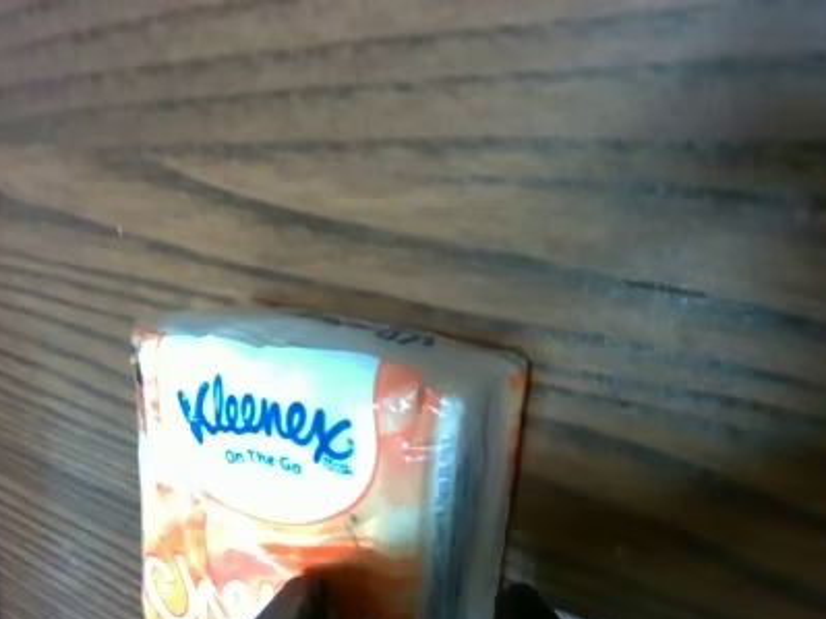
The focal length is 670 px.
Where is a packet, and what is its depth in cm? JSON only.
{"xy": [328, 425], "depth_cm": 8.9}
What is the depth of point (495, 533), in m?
0.10
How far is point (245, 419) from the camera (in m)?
0.09
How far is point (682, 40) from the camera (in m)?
0.08
